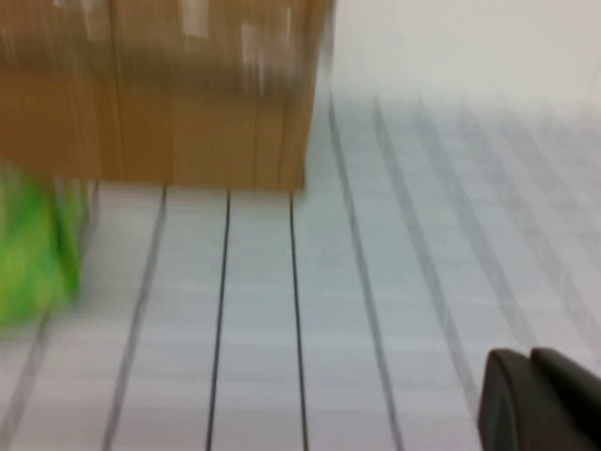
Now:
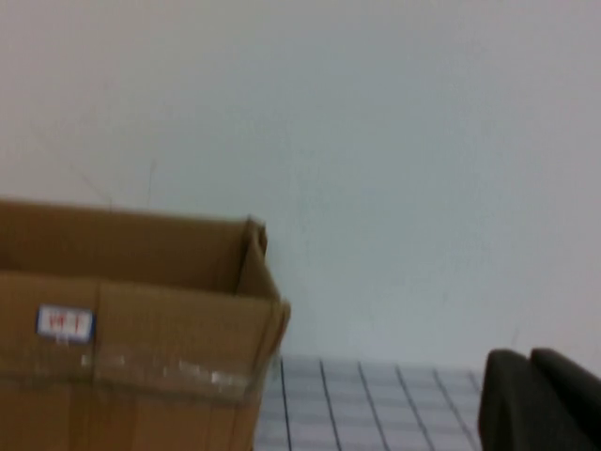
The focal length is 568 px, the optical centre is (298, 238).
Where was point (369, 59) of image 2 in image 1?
out of view
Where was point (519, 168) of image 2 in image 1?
out of view
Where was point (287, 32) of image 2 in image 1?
out of view
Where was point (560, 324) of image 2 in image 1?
out of view
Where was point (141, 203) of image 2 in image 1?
out of view
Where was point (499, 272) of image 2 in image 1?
out of view
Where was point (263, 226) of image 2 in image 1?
out of view
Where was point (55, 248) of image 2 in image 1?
out of view
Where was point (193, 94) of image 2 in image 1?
out of view
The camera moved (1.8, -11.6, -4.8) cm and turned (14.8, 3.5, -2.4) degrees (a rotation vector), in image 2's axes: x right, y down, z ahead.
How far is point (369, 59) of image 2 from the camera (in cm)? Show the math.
Match in image 1: out of view, so can't triangulate
Depth by eye ≈ 58.2 cm
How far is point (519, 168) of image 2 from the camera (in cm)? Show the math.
Match in image 1: out of view, so can't triangulate
Depth by eye ≈ 63.5 cm
